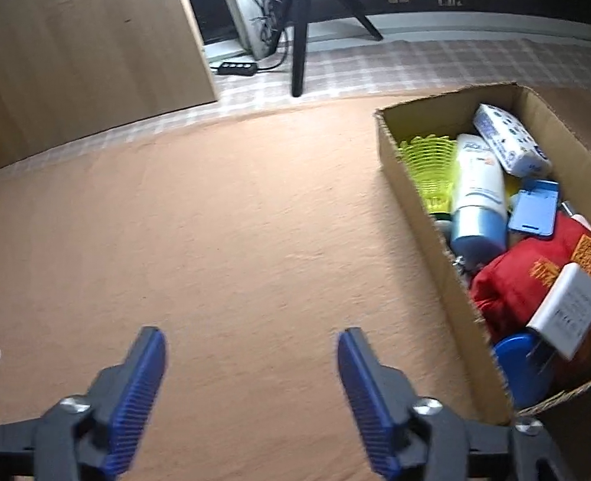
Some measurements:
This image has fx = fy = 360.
How far off is the surface at (14, 393) from whoever took this picture in centimeters?
Looking through the camera, the surface at (14, 393) is about 27.0 cm away.

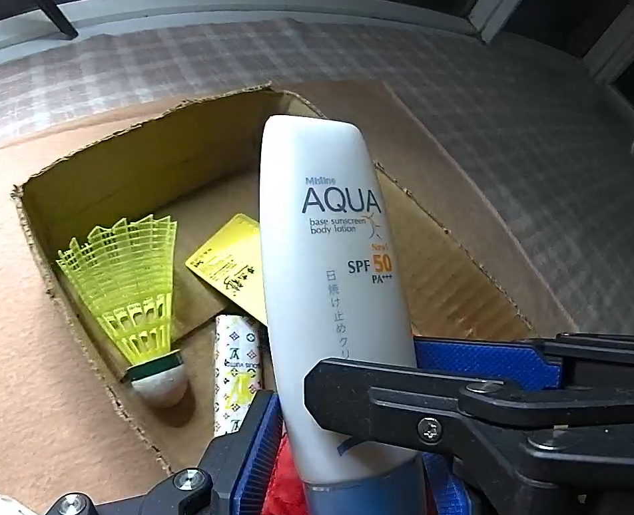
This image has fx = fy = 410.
How far off is the surface at (302, 236) from whoever took this picture in centimeters?
Looking through the camera, the surface at (302, 236) is about 11.1 cm away.

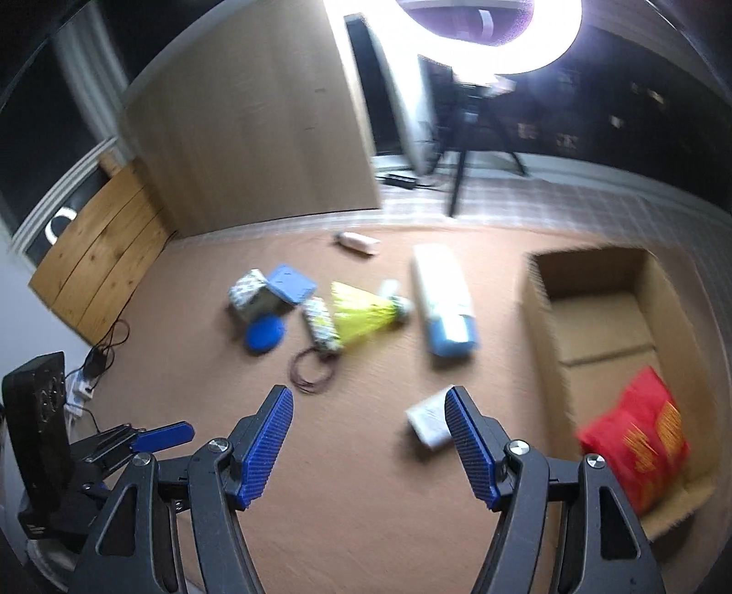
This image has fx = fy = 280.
How far off is the surface at (132, 379) from whoever took this picture in centimeters?
Looking through the camera, the surface at (132, 379) is about 36.7 cm away.

